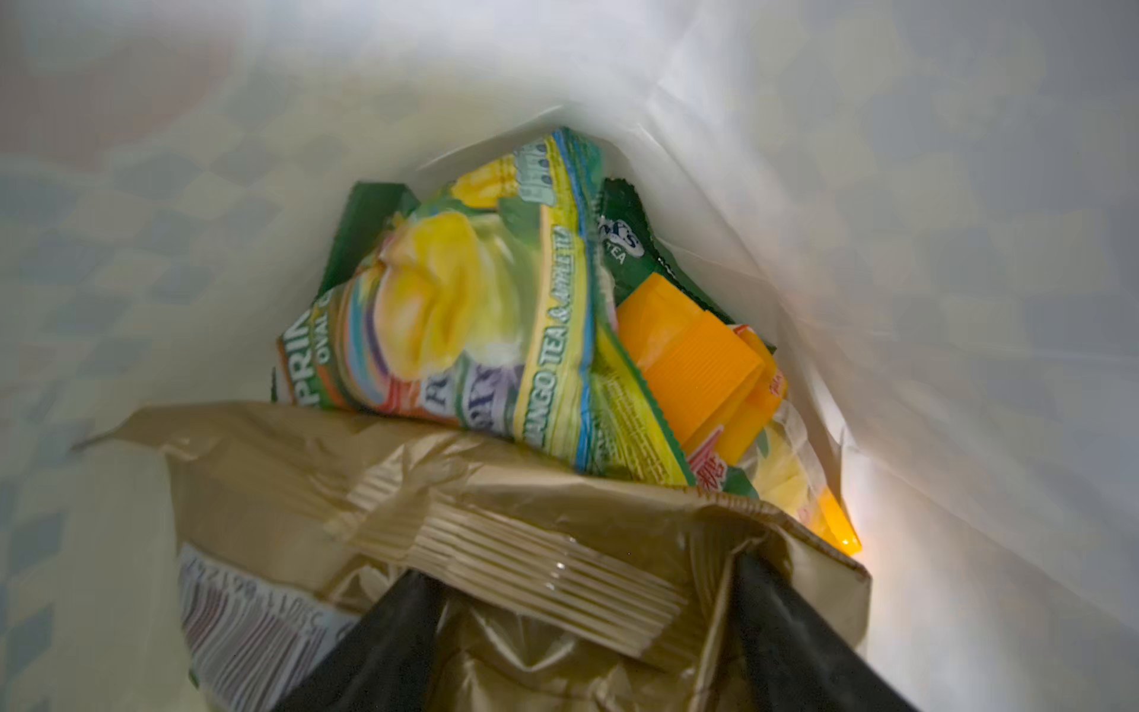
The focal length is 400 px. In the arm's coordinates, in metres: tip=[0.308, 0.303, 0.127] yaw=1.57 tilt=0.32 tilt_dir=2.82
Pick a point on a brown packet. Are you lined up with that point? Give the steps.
Brown packet: at (431, 493)
Going straight down, the gripper lands at: (581, 579)
Error right in the image ≈ -0.034 m
Error up in the image ≈ 0.021 m
Image right, in the arm's axes = (cos(yaw), sin(yaw)) = (cos(1.57), sin(1.57)) = (0.001, 1.000)
Image up, in the arm's axes = (-sin(yaw), cos(yaw)) = (-1.000, 0.001)
Move = error right · image right + error up · image up = -0.034 · (0.001, 1.000) + 0.021 · (-1.000, 0.001) = (-0.021, -0.034) m
Target = tip + move = (0.308, 0.303) + (-0.021, -0.034) = (0.287, 0.269) m
Distance to move = √((-0.021)² + (-0.034)²) = 0.040 m
Lined up (within 0.02 m)? 0.040 ≥ 0.02, so no
